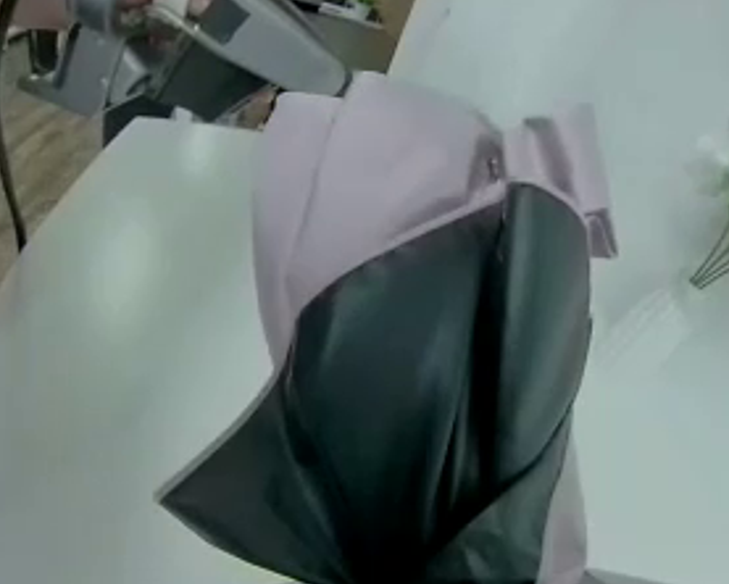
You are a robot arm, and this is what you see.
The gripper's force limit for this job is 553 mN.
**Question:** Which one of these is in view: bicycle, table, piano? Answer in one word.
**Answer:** Table

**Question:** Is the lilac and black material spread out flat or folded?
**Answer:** Folded and curved

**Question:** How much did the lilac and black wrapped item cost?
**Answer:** I can't tell its price from the photo.

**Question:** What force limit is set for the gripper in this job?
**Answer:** The gripper's force limit is set to 553 mN.

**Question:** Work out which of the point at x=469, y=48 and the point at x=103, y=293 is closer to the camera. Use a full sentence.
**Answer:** Between the point at x=469, y=48 and the point at x=103, y=293, the lens is nearest to the point at x=103, y=293.

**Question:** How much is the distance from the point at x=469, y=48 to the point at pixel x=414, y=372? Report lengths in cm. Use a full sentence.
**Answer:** The distance from the point at x=469, y=48 to the point at pixel x=414, y=372 is 74.8 centimetres.

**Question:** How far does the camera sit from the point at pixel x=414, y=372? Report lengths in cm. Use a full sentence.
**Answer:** The photo places the point at pixel x=414, y=372 at a depth of 8.9 centimetres.

